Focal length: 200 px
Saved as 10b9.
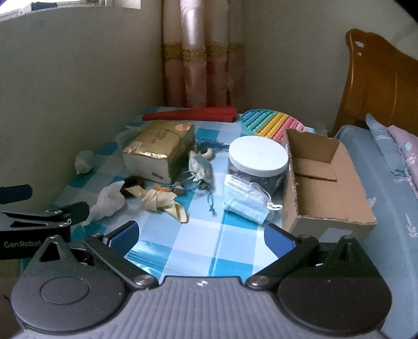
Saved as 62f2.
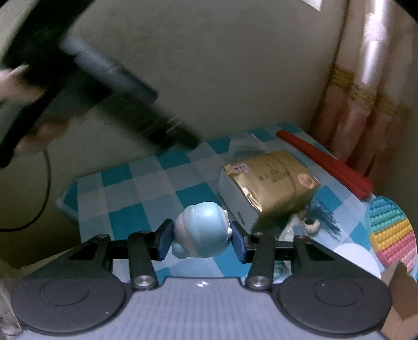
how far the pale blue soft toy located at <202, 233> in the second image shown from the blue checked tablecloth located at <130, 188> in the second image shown Around 0.218 meters.
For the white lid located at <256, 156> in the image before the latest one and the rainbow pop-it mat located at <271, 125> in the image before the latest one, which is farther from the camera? The rainbow pop-it mat, it's more distant.
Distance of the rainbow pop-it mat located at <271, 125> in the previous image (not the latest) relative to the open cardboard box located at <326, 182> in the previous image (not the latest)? Around 0.236 meters, point to point.
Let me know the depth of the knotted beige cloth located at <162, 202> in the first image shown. Roughly 0.289 meters.
